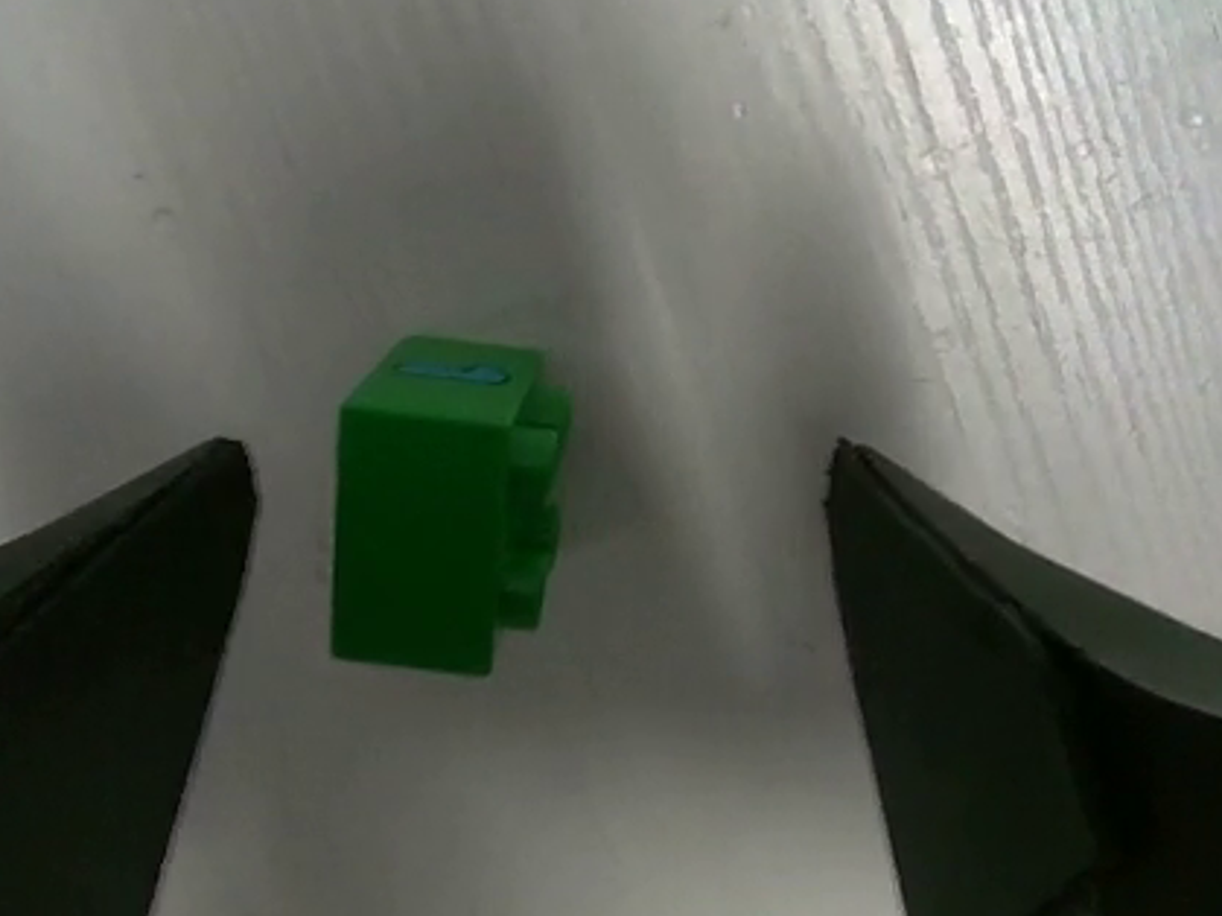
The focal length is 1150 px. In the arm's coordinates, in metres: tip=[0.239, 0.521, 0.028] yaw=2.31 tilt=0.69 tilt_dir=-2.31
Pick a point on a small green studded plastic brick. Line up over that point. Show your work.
Small green studded plastic brick: pixel (453, 430)
Spot straight below the gripper: (538, 471)
Error right in the picture ≈ -0.007 m
Error up in the picture ≈ 0.012 m
Picture right, in the arm's axes = (cos(yaw), sin(yaw)) = (cos(2.31), sin(2.31)) = (-0.674, 0.739)
Picture up, in the arm's axes = (-sin(yaw), cos(yaw)) = (-0.739, -0.674)
Move = error right × picture right + error up × picture up = -0.007 × (-0.674, 0.739) + 0.012 × (-0.739, -0.674) = (-0.004, -0.013) m
New position = tip + move = (0.239, 0.521) + (-0.004, -0.013) = (0.235, 0.508) m
Length of the move = √((-0.004)² + (-0.013)²) = 0.014 m
Lined up before moving (within 0.02 m)? 0.014 < 0.02, so yes
